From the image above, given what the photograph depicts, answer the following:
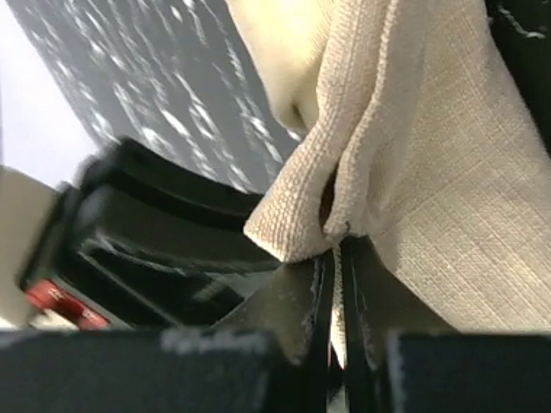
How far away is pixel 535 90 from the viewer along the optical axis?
0.139m

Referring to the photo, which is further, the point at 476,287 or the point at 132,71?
the point at 132,71

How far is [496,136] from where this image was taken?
0.456 ft

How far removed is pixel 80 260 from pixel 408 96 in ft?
0.297

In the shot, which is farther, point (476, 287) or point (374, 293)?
point (476, 287)

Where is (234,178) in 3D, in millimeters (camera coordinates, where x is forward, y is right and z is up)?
(377, -26, 19)

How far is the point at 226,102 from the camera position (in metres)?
0.307

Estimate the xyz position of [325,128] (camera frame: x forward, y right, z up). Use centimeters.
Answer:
(12.1, 1.1, 1.7)

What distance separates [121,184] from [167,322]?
44 mm

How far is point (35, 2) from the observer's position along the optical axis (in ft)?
1.689

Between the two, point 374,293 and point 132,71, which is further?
point 132,71

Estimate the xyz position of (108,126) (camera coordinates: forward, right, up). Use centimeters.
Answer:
(59.2, -16.8, 8.2)

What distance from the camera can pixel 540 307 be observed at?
5.64 inches

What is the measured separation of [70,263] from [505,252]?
0.361ft

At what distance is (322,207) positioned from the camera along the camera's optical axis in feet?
0.403

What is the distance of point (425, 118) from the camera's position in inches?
5.48

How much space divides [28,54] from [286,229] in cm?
64.1

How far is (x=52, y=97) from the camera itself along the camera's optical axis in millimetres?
693

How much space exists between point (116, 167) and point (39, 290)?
4.2 cm

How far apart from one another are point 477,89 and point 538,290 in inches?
2.16

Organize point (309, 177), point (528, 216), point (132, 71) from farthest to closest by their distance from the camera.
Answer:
point (132, 71) > point (528, 216) > point (309, 177)

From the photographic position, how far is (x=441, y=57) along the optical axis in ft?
0.442

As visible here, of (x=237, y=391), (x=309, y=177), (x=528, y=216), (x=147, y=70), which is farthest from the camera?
(x=147, y=70)
